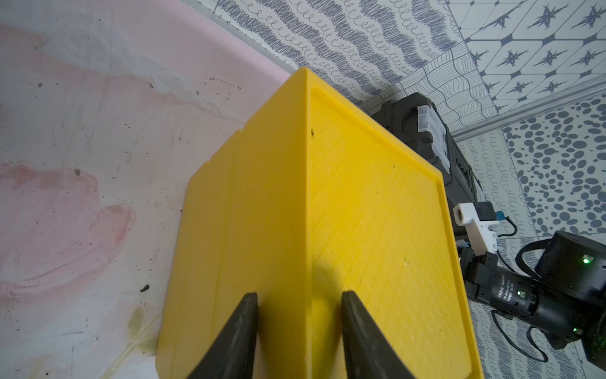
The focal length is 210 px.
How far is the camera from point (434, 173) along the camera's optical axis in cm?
20.5

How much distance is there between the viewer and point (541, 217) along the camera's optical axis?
57.4 cm

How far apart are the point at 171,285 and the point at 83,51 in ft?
0.852

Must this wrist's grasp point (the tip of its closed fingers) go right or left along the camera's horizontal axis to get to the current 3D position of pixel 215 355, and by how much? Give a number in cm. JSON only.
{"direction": "left", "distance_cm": 2.5}

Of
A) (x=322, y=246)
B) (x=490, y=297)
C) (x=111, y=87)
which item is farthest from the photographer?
(x=490, y=297)

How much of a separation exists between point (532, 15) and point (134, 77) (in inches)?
25.19

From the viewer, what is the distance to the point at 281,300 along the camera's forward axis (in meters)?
0.082

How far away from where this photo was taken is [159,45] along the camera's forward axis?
0.290 metres

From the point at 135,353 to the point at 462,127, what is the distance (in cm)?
86.8

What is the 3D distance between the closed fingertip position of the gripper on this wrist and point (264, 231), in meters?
0.035

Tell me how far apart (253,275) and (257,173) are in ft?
0.169

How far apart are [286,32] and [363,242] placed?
41.7 cm

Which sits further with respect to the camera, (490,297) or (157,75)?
(490,297)

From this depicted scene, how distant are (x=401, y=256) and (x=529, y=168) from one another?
75.4cm

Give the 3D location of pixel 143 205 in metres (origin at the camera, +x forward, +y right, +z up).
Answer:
(0.235, -0.173, -0.020)

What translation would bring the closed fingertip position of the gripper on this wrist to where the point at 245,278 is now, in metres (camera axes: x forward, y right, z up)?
(0.010, -0.027, 0.007)

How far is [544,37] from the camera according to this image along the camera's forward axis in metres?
0.409

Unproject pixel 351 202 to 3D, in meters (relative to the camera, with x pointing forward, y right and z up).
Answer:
(0.120, 0.029, -0.009)

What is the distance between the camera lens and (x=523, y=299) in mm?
291

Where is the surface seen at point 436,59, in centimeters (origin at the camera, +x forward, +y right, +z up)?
(44.7, 28.8, 24.9)

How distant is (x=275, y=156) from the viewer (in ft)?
0.364

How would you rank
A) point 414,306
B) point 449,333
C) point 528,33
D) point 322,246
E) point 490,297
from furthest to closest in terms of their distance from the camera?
point 528,33 → point 490,297 → point 449,333 → point 414,306 → point 322,246

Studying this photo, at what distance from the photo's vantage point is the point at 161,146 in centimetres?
25.9

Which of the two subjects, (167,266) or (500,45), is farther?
(500,45)

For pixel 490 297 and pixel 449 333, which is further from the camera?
pixel 490 297

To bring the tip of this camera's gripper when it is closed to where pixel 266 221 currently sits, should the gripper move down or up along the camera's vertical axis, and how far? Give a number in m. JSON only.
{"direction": "up", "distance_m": 0.034}

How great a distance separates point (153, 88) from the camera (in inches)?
10.66
